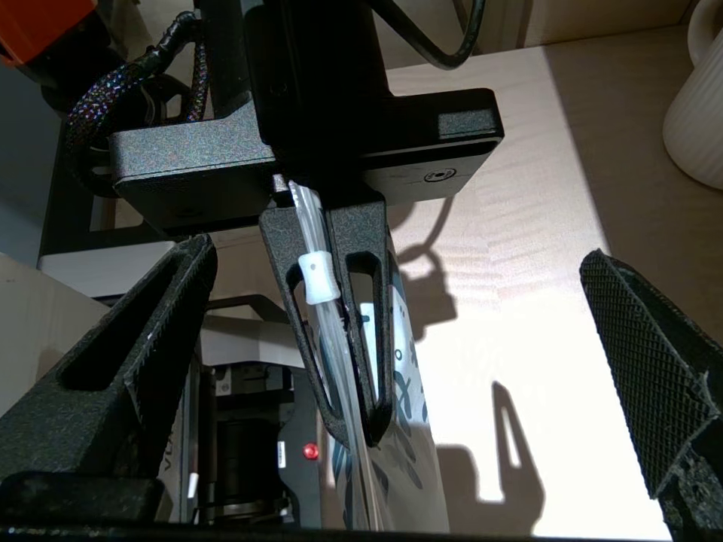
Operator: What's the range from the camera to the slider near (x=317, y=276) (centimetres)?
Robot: It's about 12.7 centimetres away.
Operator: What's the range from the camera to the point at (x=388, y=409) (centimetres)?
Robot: It's about 13.8 centimetres away.
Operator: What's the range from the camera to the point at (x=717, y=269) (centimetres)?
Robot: It's about 31.2 centimetres away.
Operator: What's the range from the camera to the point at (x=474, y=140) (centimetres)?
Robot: It's about 13.8 centimetres away.
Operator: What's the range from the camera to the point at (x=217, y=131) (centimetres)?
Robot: It's about 12.9 centimetres away.
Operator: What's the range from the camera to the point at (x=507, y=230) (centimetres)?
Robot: It's about 34.1 centimetres away.
